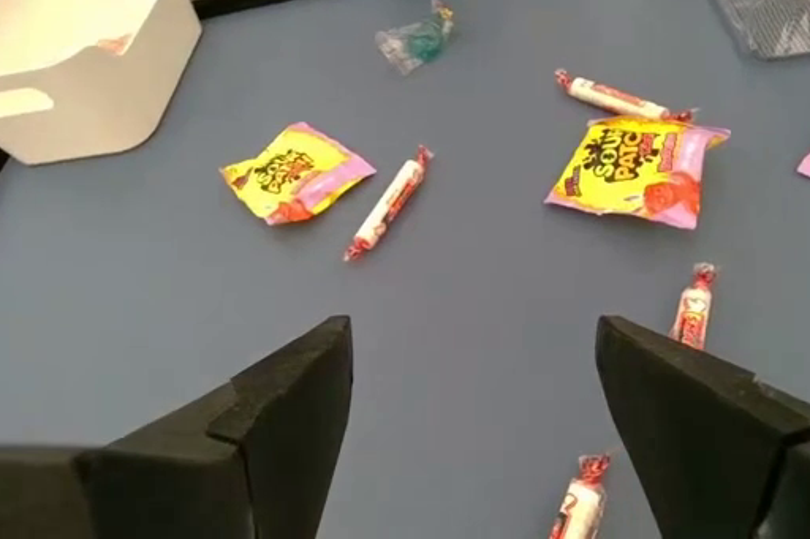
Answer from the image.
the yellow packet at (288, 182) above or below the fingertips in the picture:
above
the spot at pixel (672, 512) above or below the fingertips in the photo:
below
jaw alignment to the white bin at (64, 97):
left 264 mm; up 41 mm
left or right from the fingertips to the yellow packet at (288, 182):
left
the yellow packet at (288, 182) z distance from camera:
321 mm
